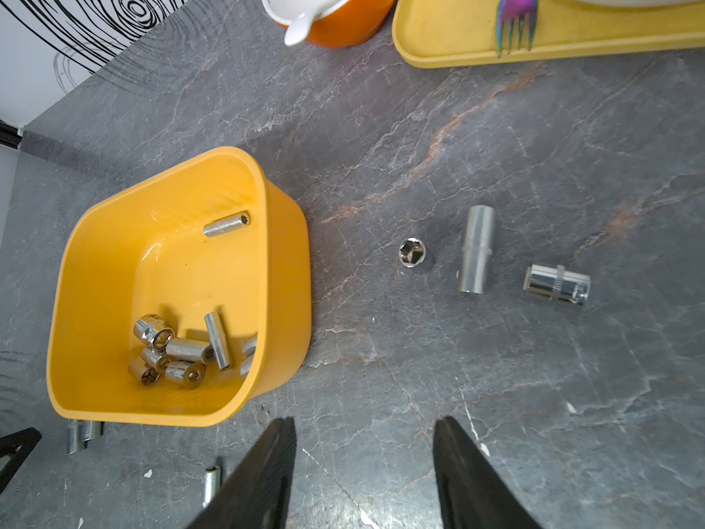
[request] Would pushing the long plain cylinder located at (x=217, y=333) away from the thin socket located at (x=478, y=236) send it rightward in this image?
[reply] No
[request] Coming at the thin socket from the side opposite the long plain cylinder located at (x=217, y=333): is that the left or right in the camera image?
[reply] Right
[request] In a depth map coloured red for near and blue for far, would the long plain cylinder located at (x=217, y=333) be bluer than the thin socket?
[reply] Yes
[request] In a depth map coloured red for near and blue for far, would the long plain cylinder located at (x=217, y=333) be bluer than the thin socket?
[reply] Yes
